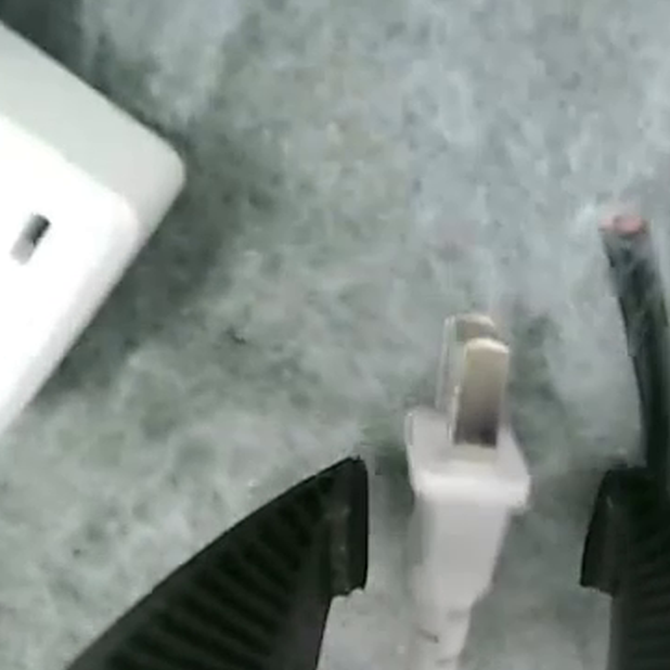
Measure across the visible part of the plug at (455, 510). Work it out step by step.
Physical size ≈ 1.6 cm
Edge pixels: (412, 510), (522, 510)
Apparent size = 522 − 412 = 110 px
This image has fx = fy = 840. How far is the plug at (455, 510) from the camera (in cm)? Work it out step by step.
Depth = focal length × physical size / apparent size = 840 × 1.6 / 110 = 12.2 cm
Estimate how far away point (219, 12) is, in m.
0.103
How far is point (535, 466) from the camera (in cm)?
12.9
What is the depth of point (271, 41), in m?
0.104
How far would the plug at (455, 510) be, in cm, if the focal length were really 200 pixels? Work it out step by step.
Depth = focal length × physical size / apparent size = 200 × 1.6 / 110 = 2.9 cm
